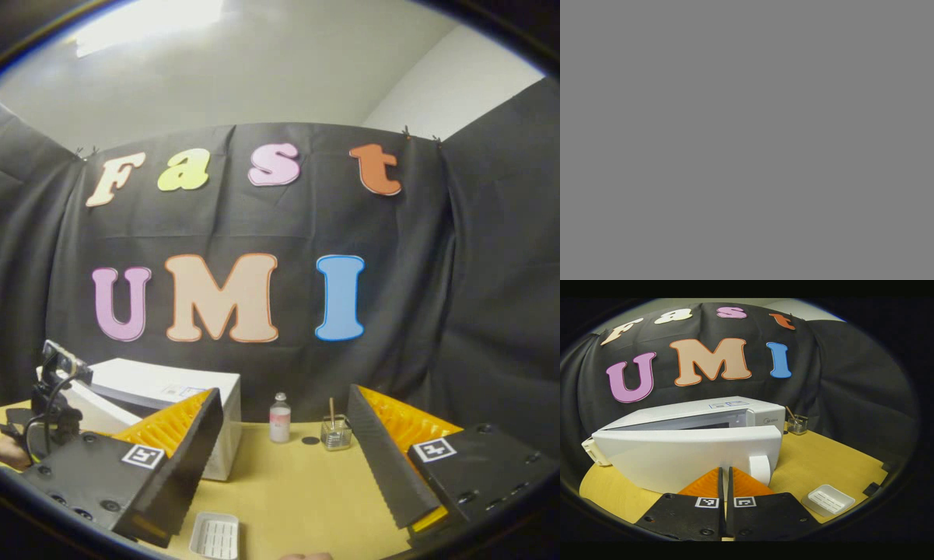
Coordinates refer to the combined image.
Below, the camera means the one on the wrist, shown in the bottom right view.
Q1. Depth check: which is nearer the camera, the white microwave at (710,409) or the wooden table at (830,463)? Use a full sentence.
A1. Looking at the white microwave at (710,409) and the wooden table at (830,463), the camera sits closer to the white microwave.

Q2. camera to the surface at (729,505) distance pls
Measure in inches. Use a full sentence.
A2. The surface at (729,505) lies at roughly 2.6 in from the camera.

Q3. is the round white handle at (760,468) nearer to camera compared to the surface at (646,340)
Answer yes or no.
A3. yes

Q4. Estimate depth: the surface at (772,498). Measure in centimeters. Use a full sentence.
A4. In this image, the depth of the surface at (772,498) is roughly 7.3 cm.

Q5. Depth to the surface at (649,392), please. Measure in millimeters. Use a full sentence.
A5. The surface at (649,392) lies at roughly 429 mm from the camera.

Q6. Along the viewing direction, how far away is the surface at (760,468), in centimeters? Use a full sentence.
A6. The distance from the camera to the surface at (760,468) is 13.7 cm.

